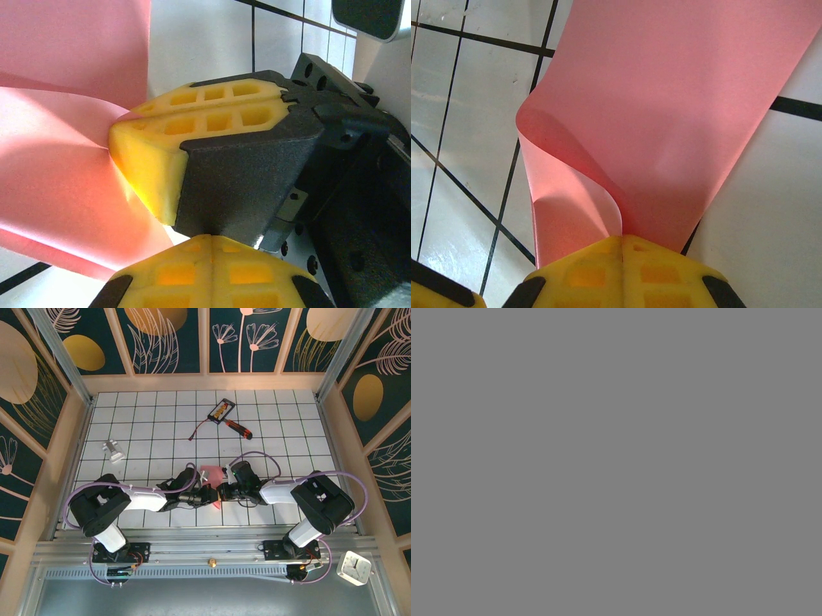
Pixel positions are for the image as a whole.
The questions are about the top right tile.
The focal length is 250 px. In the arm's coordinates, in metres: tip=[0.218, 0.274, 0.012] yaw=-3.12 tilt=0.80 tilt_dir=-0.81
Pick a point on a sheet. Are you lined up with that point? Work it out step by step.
Sheet: pixel (667, 96)
Spot straight below the gripper: (627, 248)
Offset right in the image ≈ 0.020 m
Offset up in the image ≈ 0.054 m
Image right, in the arm's axes = (cos(yaw), sin(yaw)) = (cos(-3.12), sin(-3.12)) = (-1.000, -0.022)
Image up, in the arm's axes = (-sin(yaw), cos(yaw)) = (0.022, -1.000)
Move = offset right · image right + offset up · image up = 0.020 · (-1.000, -0.022) + 0.054 · (0.022, -1.000) = (-0.019, -0.054) m
Target = tip + move = (0.218, 0.274) + (-0.019, -0.054) = (0.199, 0.220) m
Length of the move = √((-0.019)² + (-0.054)²) = 0.057 m
Lined up (within 0.02 m)? 0.057 ≥ 0.02, so no
